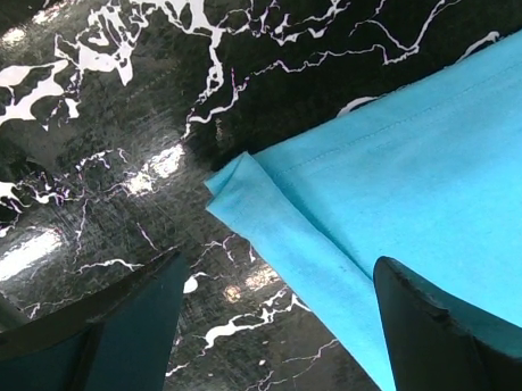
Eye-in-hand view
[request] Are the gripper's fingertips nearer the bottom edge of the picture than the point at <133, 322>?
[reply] No
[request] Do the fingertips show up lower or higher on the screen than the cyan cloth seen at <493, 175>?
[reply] Lower
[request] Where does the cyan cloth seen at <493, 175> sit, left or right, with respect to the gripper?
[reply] Right
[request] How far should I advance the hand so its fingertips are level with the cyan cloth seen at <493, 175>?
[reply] 0.051 meters
